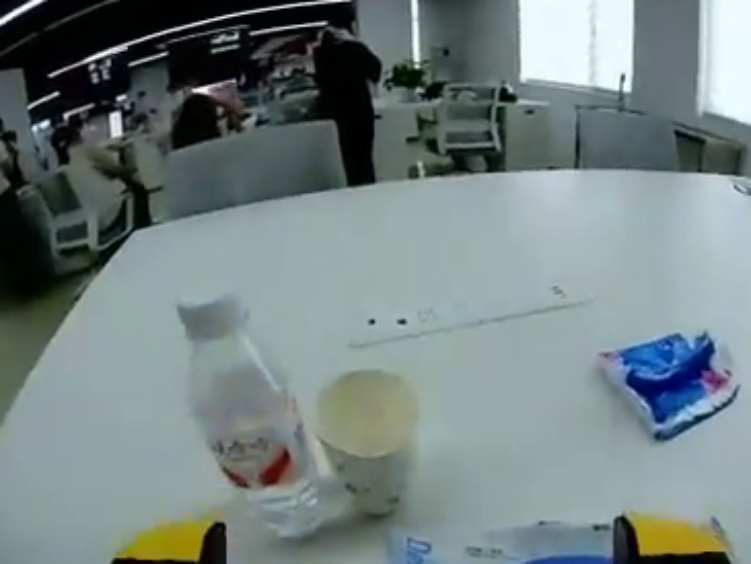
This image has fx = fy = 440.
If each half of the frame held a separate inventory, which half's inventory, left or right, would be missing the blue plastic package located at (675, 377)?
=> left
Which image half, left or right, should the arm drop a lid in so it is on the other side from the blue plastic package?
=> left
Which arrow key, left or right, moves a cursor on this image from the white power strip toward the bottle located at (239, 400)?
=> left
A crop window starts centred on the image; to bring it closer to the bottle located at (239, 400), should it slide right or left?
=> left
